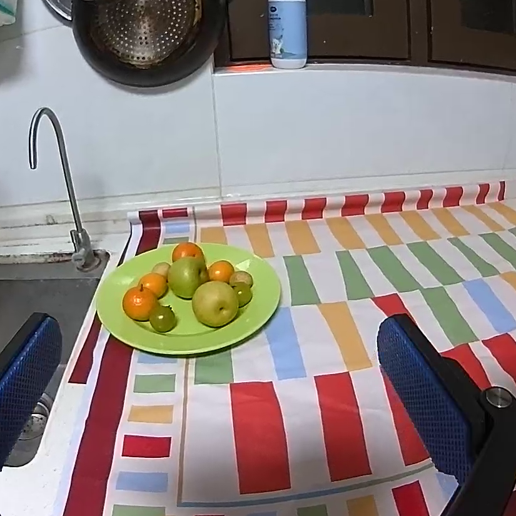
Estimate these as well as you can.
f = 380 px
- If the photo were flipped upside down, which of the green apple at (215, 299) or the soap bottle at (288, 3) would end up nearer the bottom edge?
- the soap bottle
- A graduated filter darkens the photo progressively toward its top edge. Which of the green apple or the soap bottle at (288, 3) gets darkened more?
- the soap bottle
